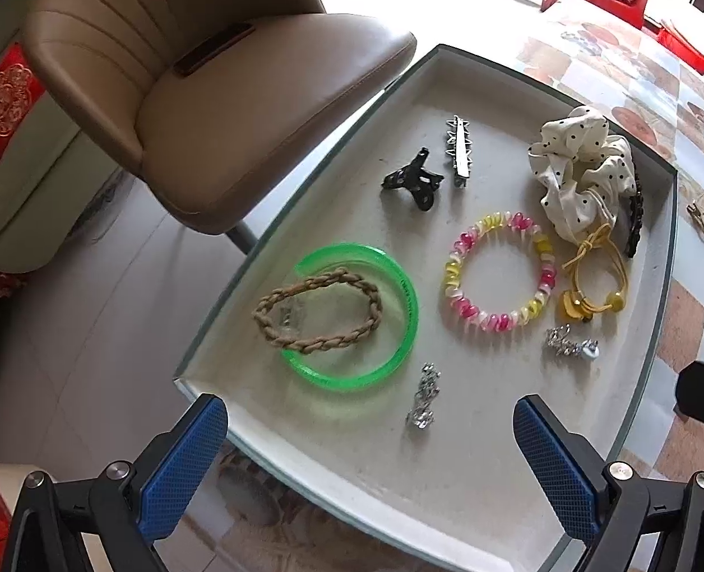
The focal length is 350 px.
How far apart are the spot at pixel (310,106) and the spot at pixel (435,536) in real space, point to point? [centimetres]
47.1

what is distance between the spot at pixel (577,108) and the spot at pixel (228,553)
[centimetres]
35.0

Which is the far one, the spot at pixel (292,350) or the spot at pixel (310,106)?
spot at pixel (310,106)

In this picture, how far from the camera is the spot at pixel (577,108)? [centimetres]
16.7

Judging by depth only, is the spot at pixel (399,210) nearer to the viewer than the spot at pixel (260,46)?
yes

